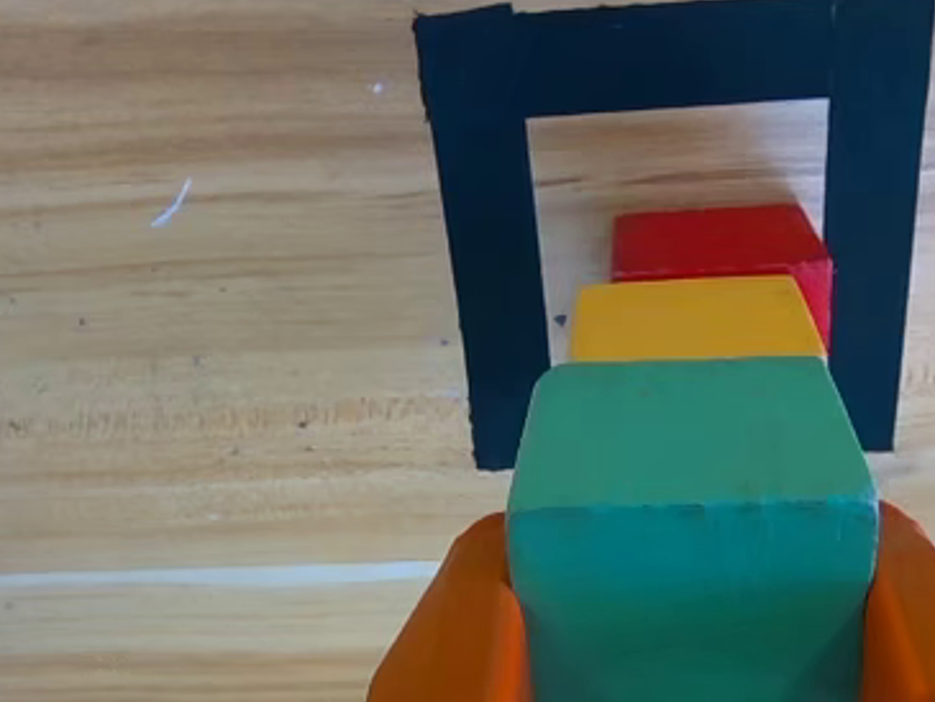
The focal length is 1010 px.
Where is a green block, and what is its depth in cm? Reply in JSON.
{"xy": [692, 503], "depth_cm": 11.0}
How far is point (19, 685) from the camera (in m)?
0.289
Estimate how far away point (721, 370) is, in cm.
13.6
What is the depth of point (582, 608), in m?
0.116
